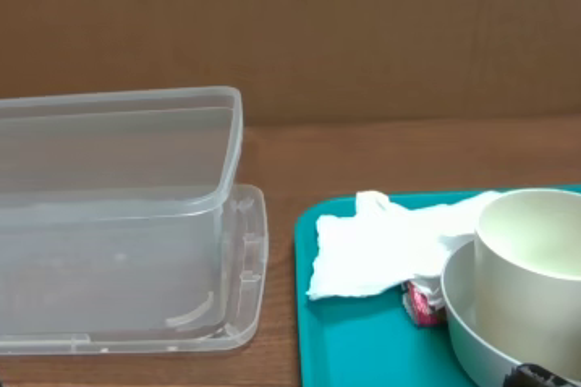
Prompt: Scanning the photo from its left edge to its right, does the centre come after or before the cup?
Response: Before.

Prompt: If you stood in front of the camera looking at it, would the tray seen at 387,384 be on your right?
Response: No.

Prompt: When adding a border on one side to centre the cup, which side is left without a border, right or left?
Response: Left.

